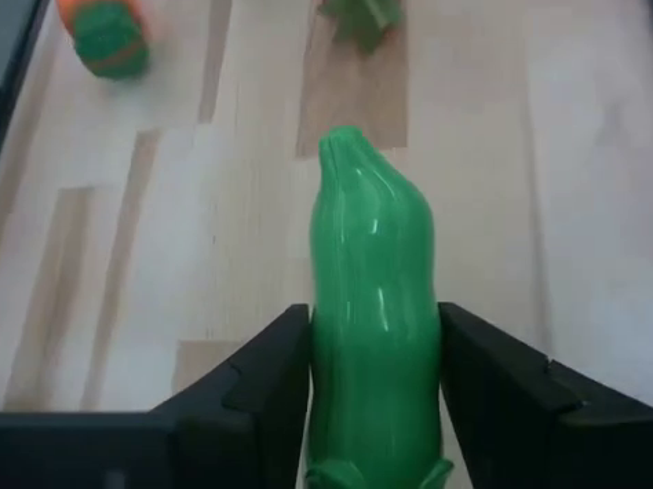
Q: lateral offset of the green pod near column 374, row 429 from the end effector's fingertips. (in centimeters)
left: 0.2
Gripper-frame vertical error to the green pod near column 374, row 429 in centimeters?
down: 0.9
